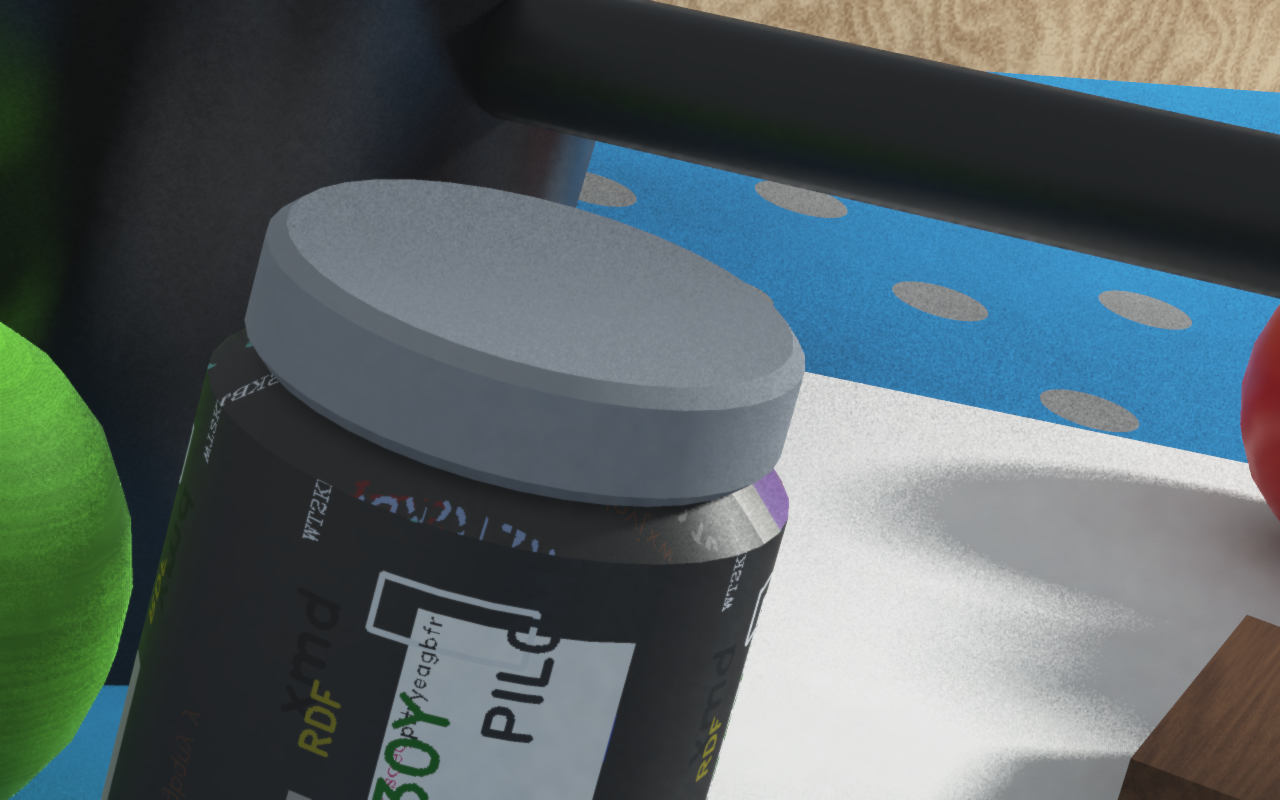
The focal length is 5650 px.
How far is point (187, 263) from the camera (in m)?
0.821
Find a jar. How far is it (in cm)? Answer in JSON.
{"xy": [465, 513], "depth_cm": 63.9}
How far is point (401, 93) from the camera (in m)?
0.827
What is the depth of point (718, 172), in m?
1.170
